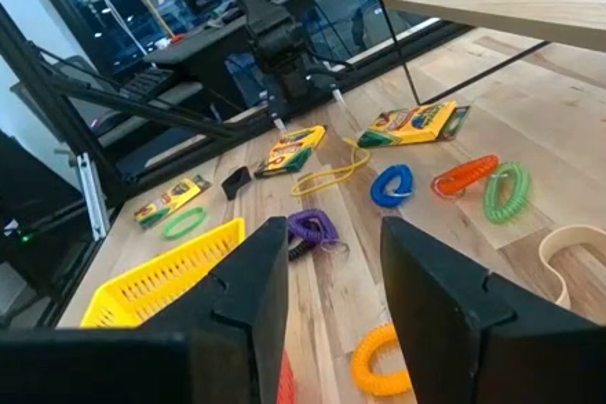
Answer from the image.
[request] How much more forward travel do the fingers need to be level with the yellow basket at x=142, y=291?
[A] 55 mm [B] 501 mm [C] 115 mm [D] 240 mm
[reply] D
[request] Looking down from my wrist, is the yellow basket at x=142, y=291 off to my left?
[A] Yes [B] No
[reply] A
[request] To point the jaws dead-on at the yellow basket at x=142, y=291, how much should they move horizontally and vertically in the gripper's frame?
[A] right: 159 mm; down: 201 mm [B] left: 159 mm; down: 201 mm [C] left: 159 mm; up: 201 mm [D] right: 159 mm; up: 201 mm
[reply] B
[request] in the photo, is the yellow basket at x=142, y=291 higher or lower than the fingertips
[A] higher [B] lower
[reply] B
